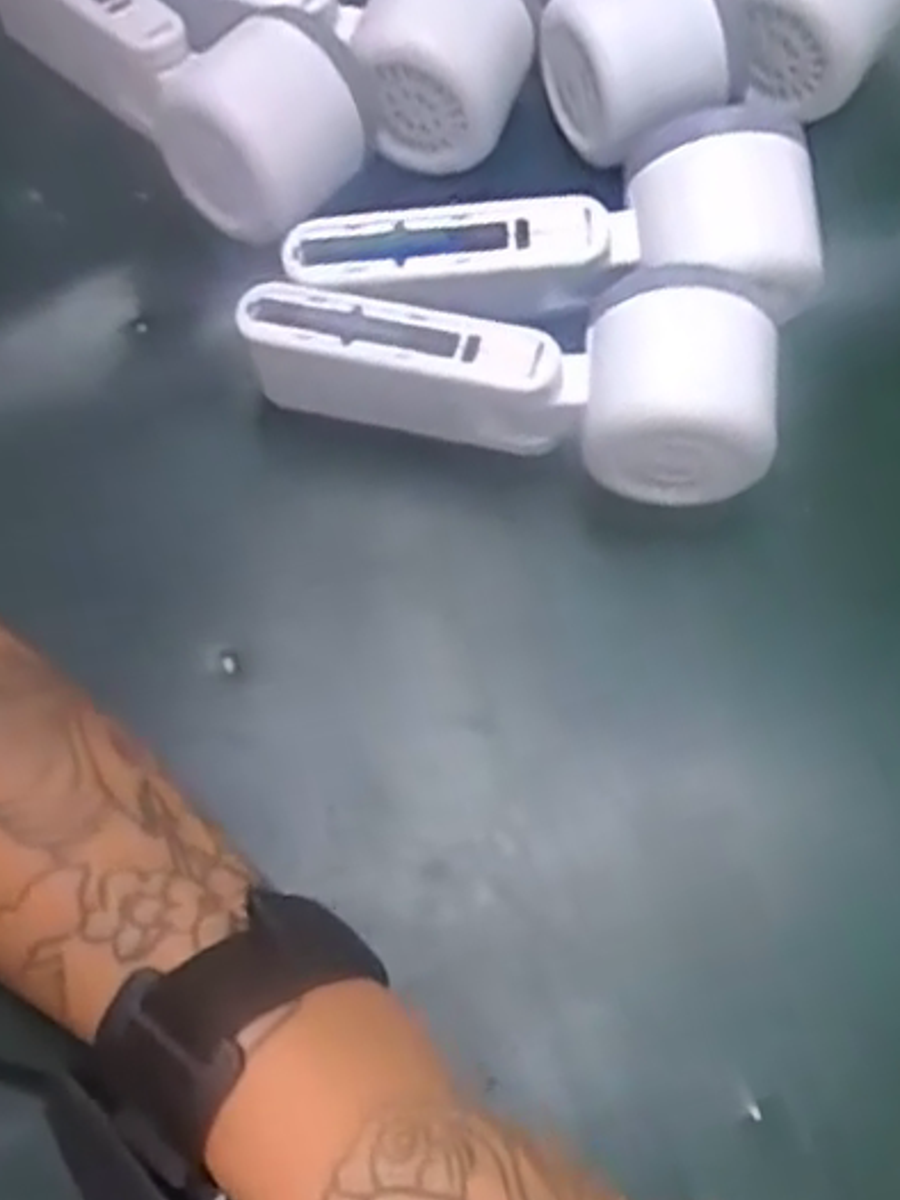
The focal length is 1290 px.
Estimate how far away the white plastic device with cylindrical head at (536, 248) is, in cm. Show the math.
Edge pixels: (285, 237), (821, 237)
Physical size ≈ 17.0 cm
Size in pixels = 821 − 285 = 536 px
Distance = focal length × physical size ÷ size in pixels = 1290 × 17.0 ÷ 536 = 40.9 cm
